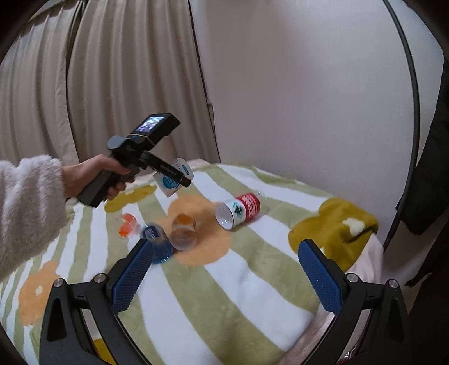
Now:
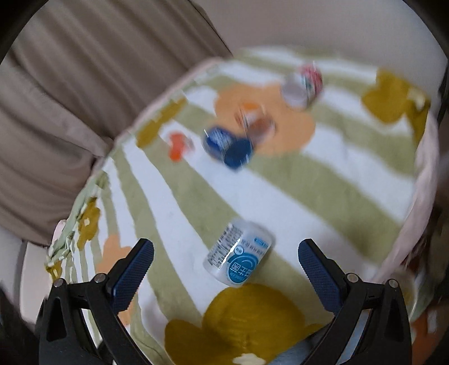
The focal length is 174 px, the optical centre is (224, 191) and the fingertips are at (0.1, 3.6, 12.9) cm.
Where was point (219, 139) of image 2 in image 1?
[149, 236]
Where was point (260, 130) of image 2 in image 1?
[184, 239]
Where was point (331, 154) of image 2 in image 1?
[226, 276]
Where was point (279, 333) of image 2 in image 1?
out of view
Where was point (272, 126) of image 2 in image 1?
[195, 238]
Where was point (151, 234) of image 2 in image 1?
[78, 278]
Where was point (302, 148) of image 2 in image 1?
[206, 265]
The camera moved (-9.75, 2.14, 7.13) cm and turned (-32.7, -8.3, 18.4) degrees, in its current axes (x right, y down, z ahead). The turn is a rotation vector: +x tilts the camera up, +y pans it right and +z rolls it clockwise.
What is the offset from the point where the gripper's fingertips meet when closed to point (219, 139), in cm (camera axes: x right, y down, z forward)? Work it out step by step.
In image 1: (149, 236)
Lens distortion: too large to triangulate
Estimated depth ≈ 29.2 cm
Right of the camera ≈ -0.9 cm
Down from the camera ≈ -9.1 cm
Offset = (right, down, depth) − fingertips = (-0.9, -9.1, 29.2) − (0.1, 3.6, 12.9) = (-1.0, -12.7, 16.3) cm
Would the fingertips close on that exact spot? no
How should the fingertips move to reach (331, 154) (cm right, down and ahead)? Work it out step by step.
In image 1: (226, 276)
Lens distortion: too large to triangulate
Estimated depth ≈ 22.1 cm
Right of the camera ≈ 16.1 cm
Down from the camera ≈ -5.7 cm
Offset = (right, down, depth) − fingertips = (16.1, -5.7, 22.1) − (0.1, 3.6, 12.9) = (16.0, -9.3, 9.2) cm
Would the fingertips close on that exact spot? no
